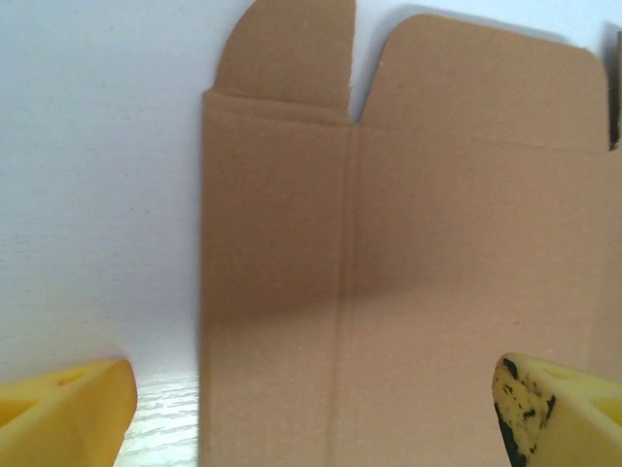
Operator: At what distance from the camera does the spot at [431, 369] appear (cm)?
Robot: 12.9 cm
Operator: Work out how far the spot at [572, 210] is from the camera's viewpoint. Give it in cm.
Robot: 14.6 cm
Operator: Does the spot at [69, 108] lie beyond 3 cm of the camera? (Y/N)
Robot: Y
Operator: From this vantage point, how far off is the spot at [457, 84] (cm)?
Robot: 11.6 cm
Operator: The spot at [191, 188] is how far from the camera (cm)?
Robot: 9.1 cm
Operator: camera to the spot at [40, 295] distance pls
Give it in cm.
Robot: 8.2 cm
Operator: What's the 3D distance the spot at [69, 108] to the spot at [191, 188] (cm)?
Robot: 2.9 cm
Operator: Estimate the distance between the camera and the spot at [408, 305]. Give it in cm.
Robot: 12.1 cm
